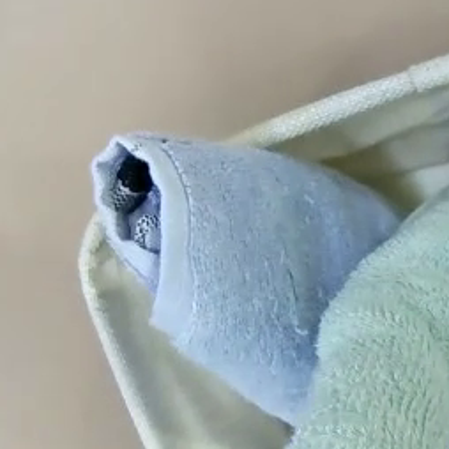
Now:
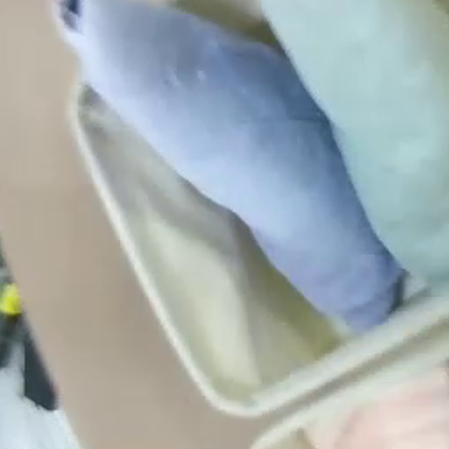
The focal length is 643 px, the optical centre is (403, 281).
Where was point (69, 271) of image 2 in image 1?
[14, 344]
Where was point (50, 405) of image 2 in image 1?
out of view
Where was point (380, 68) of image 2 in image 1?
out of view
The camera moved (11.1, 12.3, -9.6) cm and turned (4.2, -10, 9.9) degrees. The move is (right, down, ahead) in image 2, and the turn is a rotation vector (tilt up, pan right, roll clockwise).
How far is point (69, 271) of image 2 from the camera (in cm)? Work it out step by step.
In image 1: (14, 344)
Lens distortion: too large to triangulate
Depth by eye ≈ 52.1 cm
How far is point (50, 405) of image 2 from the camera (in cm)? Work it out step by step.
In image 1: out of view, so can't triangulate
Depth by eye ≈ 74.2 cm
